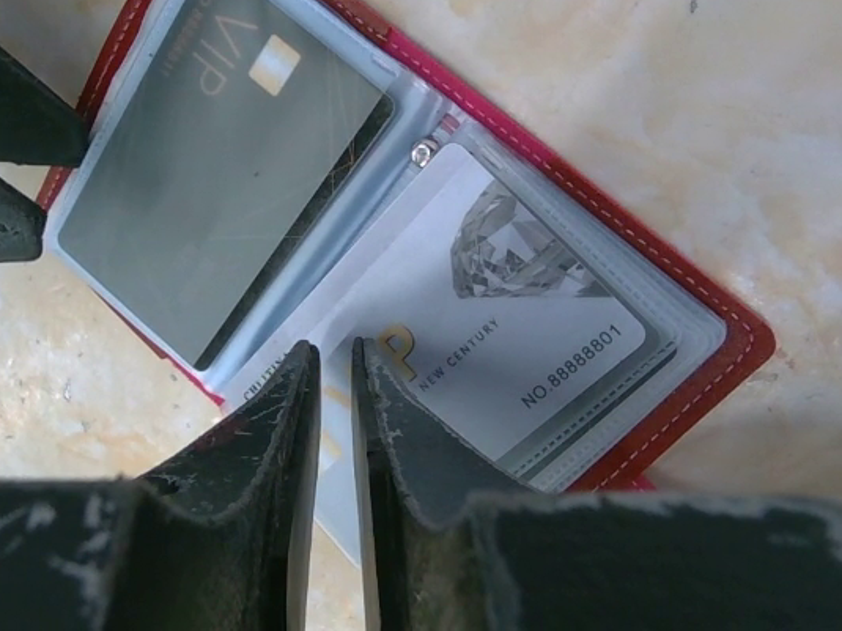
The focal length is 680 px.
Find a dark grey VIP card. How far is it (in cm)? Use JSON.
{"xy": [254, 118], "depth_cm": 15.3}
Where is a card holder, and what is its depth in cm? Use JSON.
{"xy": [592, 457], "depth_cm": 13.8}
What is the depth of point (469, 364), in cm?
14.2
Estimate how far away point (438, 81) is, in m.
0.15
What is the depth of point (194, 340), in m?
0.17
